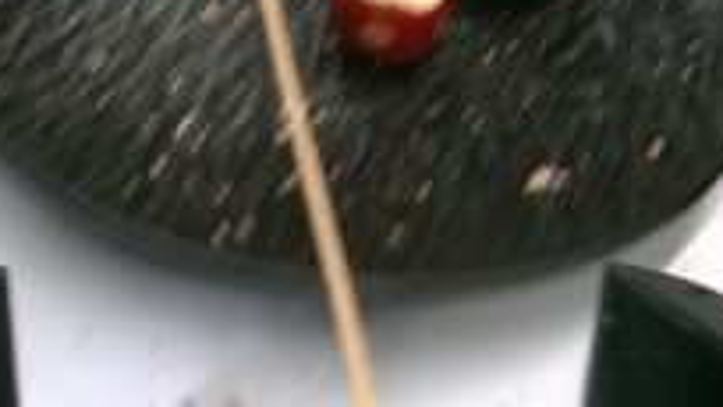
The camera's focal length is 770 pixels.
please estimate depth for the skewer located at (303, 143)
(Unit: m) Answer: 0.171
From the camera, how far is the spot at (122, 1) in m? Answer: 0.188
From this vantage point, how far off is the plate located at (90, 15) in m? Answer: 0.182
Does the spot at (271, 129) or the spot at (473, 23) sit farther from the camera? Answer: spot at (473, 23)
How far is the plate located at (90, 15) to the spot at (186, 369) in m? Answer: 0.092
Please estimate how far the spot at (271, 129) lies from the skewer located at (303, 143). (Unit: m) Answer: 0.008
